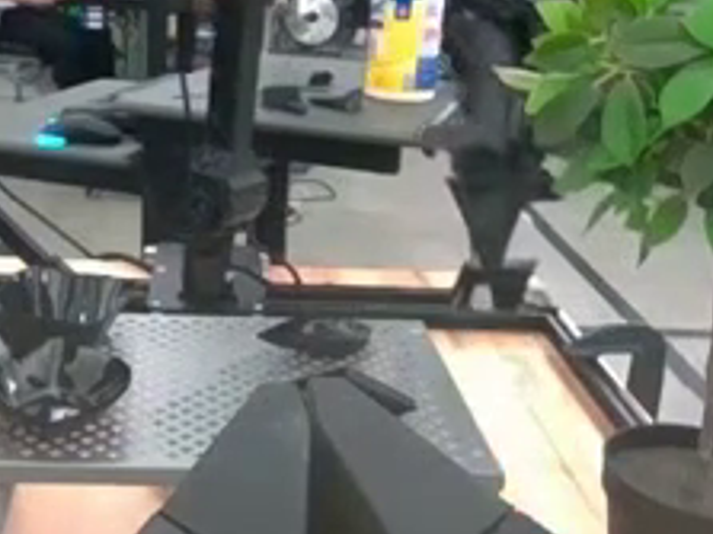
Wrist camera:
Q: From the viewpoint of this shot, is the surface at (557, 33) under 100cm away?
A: Yes
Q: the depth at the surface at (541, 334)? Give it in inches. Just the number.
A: 44.4
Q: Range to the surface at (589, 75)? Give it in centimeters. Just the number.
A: 58.5
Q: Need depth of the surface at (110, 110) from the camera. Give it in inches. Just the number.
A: 61.0
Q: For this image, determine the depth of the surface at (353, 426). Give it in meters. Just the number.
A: 0.093
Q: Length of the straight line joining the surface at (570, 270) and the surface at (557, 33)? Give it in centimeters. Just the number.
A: 320.0
